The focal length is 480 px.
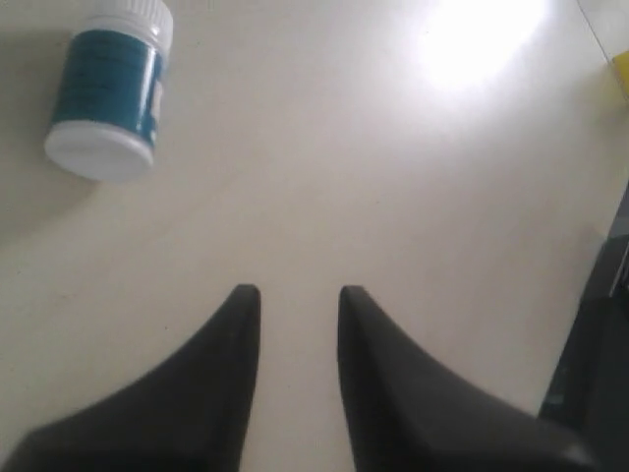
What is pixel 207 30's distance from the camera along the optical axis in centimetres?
25.0

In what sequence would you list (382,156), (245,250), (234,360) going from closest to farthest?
(234,360), (245,250), (382,156)

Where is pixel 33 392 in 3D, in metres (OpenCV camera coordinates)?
(-0.093, 0.060, 0.163)

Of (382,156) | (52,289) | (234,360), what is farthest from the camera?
(382,156)

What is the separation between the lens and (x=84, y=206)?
0.189 meters

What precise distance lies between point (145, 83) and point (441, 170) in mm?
224

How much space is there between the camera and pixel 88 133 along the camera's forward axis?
0.166 meters

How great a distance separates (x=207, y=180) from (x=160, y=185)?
2.3 cm

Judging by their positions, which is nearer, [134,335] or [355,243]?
[134,335]

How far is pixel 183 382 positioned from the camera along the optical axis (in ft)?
0.236

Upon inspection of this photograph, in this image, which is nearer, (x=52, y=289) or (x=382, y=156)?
(x=52, y=289)

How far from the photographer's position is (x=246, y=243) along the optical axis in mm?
229

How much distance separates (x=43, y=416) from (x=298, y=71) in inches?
8.23

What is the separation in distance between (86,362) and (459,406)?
0.150m

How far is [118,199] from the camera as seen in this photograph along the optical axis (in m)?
0.198

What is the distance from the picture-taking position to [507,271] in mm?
356

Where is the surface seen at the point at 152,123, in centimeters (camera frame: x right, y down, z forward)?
(-5.9, -3.4, 18.1)

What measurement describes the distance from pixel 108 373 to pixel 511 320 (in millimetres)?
270

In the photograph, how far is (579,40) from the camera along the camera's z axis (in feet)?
1.967

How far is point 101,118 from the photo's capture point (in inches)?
6.60

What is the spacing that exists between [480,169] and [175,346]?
271 millimetres

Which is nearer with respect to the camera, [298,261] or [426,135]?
[298,261]

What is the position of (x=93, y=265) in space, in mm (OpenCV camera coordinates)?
(-83, 20, 185)
